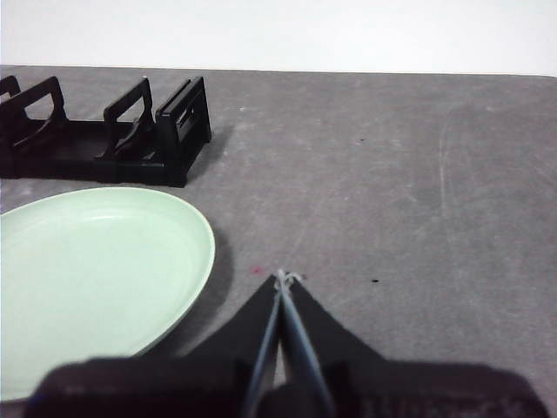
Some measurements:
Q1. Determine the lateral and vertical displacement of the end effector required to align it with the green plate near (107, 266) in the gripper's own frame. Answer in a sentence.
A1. To line the gripper up with the green plate near (107, 266) in its own frame, it should move 13.9 centimeters left and 8.2 centimeters down.

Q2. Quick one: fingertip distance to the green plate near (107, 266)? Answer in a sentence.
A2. The gap between the jaw tips and the green plate is about 22.4 centimeters.

